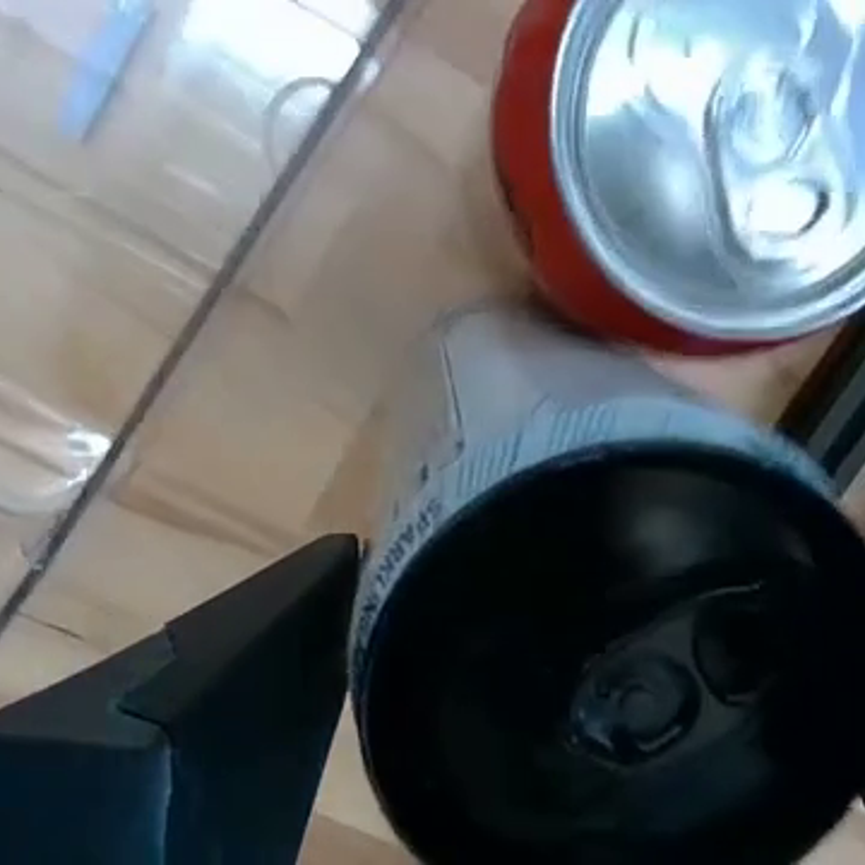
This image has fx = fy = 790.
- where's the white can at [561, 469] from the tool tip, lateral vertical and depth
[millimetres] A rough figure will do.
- left 4 mm, up 25 mm, back 23 mm
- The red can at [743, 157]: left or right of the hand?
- right
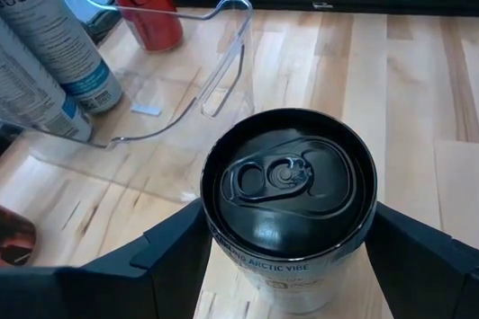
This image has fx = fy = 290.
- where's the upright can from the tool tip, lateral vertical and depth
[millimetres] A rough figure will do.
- left 3 mm, up 13 mm, back 17 mm
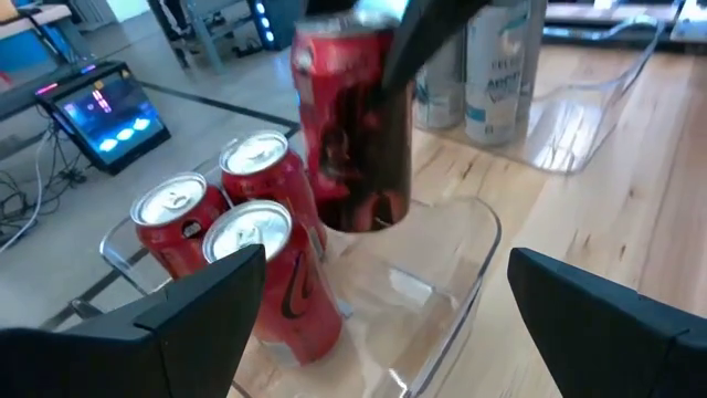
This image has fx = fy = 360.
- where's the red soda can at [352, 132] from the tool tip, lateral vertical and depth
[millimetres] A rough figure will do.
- left 12 mm, up 28 mm, forward 81 mm
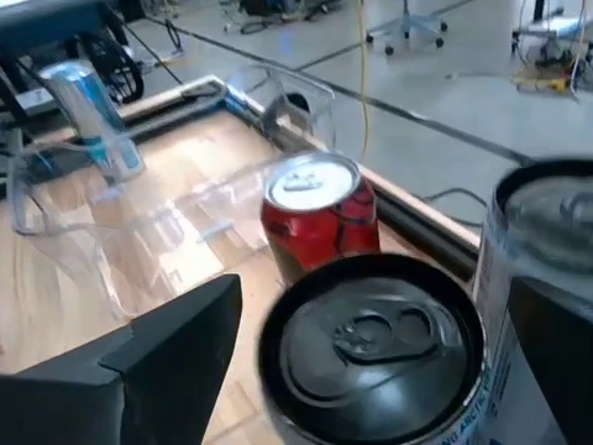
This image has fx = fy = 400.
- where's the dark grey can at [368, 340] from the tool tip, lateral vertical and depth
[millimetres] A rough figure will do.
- left 3 mm, down 4 mm, back 15 mm
